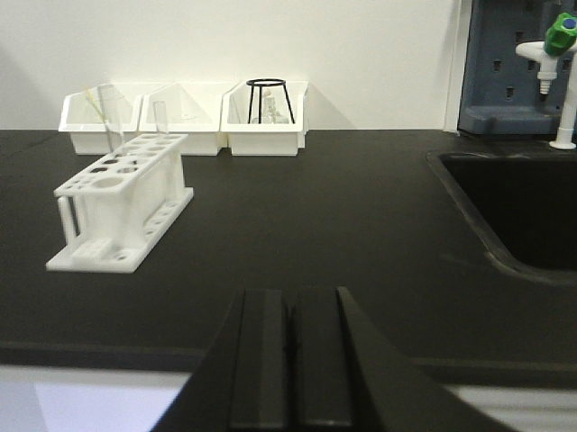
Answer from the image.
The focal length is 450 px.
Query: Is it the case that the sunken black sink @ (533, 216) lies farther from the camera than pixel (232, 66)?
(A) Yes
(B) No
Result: (B)
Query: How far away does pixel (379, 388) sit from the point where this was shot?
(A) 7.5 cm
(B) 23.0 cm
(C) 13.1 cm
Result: (A)
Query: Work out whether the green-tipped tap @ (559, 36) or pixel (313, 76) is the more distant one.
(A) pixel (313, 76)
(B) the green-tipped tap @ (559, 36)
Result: (A)
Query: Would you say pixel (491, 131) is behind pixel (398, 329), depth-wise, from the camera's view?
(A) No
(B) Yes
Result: (B)
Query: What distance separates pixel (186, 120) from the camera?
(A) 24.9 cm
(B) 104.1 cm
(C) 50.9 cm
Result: (B)
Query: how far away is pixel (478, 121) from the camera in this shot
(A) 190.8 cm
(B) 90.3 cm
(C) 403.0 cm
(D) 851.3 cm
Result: (B)
